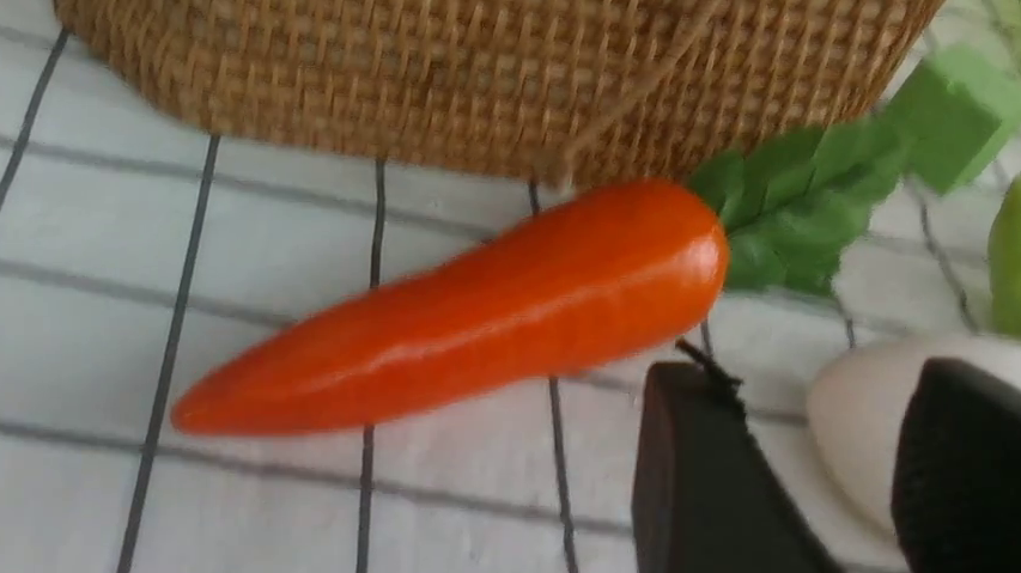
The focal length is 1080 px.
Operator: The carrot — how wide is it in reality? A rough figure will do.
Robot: 0.03 m.
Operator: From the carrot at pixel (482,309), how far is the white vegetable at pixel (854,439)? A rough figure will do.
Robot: 0.10 m.
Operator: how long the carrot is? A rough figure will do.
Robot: 0.14 m.
